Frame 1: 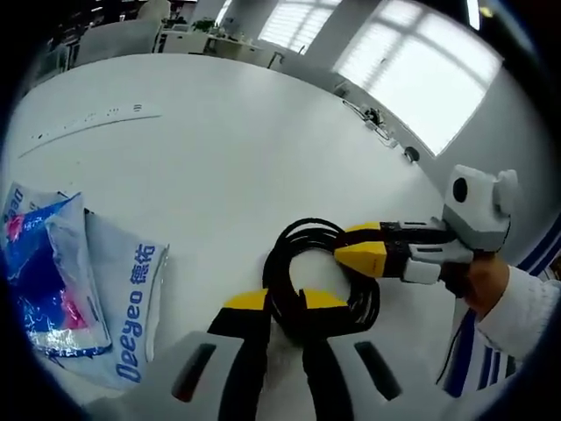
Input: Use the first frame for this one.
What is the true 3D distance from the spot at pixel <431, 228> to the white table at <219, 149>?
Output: 10.0 inches
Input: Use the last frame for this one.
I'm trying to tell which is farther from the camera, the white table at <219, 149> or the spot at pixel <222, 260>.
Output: The white table at <219, 149>
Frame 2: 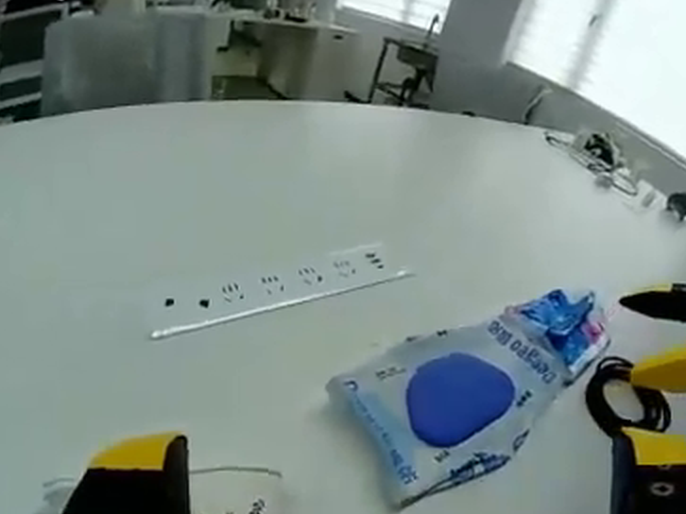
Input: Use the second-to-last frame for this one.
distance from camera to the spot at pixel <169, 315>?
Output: 3.4 inches
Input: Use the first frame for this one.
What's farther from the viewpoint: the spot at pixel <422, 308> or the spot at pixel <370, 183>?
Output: The spot at pixel <370, 183>
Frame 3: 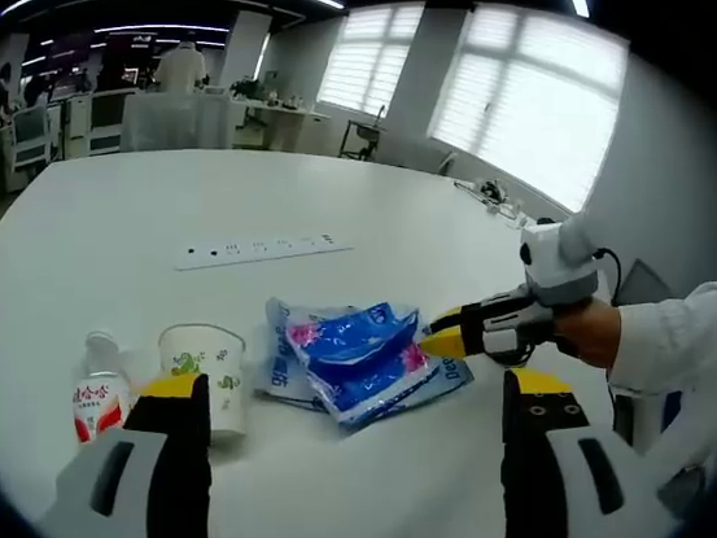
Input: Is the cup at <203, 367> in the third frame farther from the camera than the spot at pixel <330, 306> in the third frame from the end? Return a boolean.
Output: True
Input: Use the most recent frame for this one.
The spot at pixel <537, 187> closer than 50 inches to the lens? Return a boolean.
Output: False
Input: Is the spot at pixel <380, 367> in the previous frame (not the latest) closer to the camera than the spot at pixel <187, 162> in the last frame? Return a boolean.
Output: True
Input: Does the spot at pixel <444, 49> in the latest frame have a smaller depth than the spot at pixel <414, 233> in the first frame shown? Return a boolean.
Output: False
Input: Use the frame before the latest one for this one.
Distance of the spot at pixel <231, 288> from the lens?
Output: 14.6 inches
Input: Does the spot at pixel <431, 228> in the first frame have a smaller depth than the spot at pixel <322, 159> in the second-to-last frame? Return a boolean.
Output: True
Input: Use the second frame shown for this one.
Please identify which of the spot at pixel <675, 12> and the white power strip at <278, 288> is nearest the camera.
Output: The white power strip at <278, 288>
